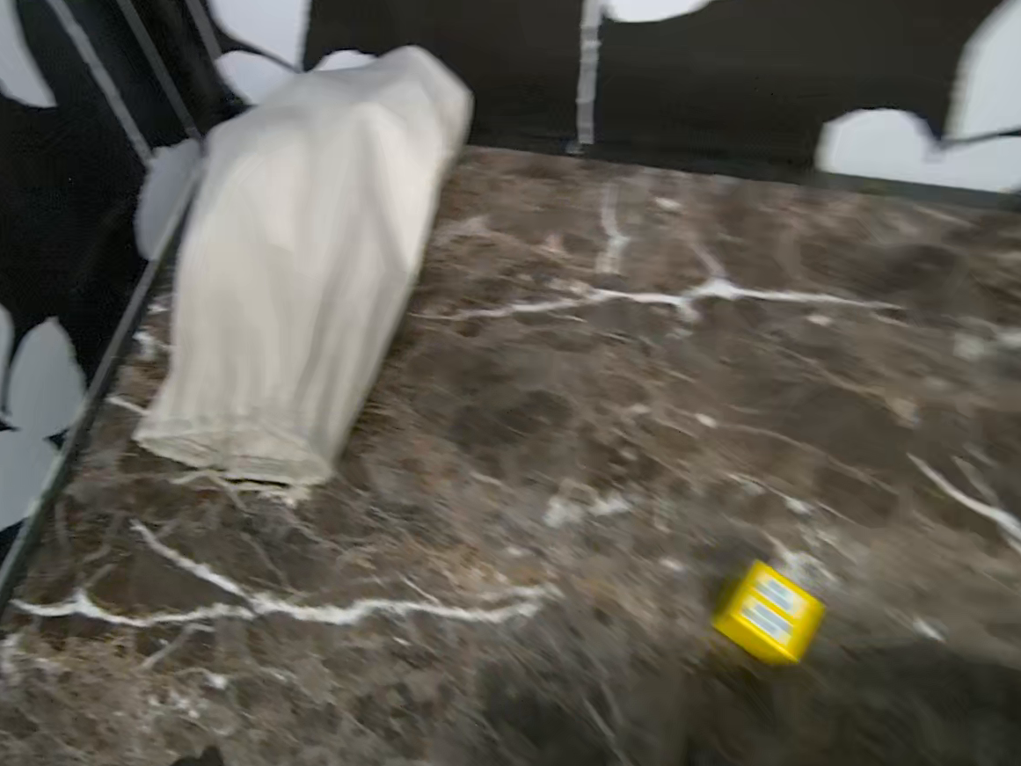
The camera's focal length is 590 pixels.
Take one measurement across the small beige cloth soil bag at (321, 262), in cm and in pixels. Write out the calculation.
Real size ≈ 13.5 cm
Edges: (191, 217), (408, 293)
Size in pixels = √((408 - 191)² + (293 - 217)²) = 230 px
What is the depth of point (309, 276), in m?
0.28
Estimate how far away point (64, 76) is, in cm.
36.3
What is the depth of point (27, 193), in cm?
35.2
